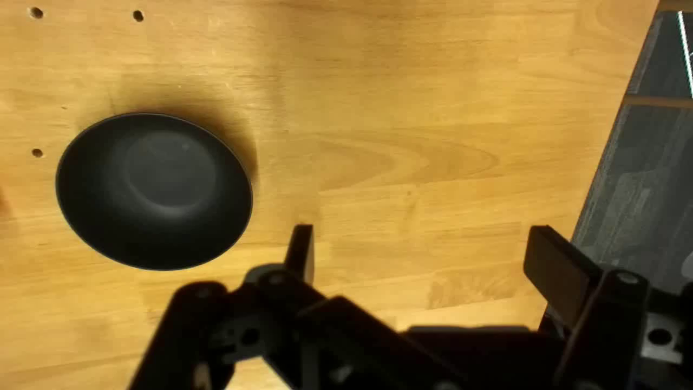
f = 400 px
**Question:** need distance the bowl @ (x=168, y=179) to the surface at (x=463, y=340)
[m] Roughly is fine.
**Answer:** 0.40 m

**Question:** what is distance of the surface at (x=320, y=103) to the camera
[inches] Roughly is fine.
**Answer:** 17 in

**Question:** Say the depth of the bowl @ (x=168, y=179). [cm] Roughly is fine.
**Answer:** 43 cm

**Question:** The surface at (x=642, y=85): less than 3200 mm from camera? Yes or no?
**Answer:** Yes

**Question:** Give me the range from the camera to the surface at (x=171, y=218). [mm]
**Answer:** 444 mm

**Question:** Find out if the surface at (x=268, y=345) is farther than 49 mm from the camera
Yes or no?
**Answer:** Yes

